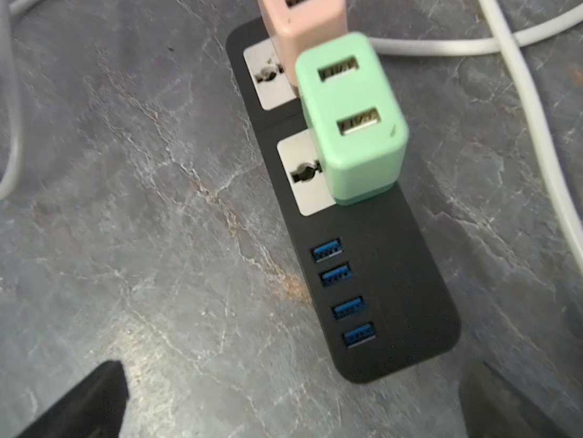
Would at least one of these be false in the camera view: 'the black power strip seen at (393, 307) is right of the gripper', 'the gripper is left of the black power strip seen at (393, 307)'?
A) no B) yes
A

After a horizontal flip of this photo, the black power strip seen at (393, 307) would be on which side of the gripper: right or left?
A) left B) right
A

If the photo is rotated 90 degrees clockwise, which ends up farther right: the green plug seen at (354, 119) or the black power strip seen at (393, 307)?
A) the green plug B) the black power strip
A

